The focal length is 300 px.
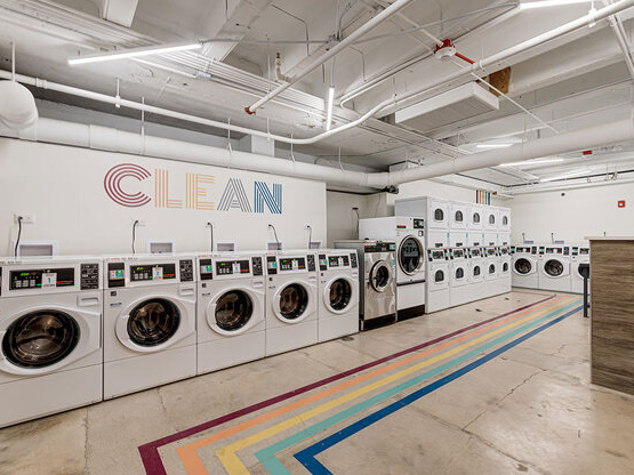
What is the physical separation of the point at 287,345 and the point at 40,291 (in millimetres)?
2338

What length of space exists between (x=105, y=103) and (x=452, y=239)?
235 inches

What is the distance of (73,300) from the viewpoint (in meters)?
2.63

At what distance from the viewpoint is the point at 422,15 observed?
2550 millimetres

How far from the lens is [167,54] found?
2.73 m

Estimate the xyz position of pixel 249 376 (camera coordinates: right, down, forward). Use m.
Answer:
(-0.67, 1.40, 3.13)

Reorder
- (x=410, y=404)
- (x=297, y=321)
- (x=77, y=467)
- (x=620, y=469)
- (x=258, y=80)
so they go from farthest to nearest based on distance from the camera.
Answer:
(x=297, y=321) → (x=258, y=80) → (x=410, y=404) → (x=77, y=467) → (x=620, y=469)

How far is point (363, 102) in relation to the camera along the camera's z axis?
4002 mm

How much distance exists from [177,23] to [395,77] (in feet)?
7.33

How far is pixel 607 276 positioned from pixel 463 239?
12.2 feet

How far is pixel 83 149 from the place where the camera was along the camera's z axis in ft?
11.5

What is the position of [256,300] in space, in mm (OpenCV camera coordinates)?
(-669, 718, 3497)

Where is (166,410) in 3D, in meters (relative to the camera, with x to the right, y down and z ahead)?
(-1.22, 1.41, 2.57)

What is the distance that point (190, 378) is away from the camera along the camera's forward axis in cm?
312

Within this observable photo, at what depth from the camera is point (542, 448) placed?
1.89 metres

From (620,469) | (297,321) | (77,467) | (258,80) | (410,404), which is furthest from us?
(297,321)

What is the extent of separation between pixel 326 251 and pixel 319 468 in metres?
2.64

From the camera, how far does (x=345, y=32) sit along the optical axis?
270cm

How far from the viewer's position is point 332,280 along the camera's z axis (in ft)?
13.6

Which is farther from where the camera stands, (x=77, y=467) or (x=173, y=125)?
(x=173, y=125)

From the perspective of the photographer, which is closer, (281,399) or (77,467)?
(77,467)

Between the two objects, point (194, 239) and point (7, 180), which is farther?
point (194, 239)

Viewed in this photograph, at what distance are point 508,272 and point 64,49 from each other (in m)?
8.84
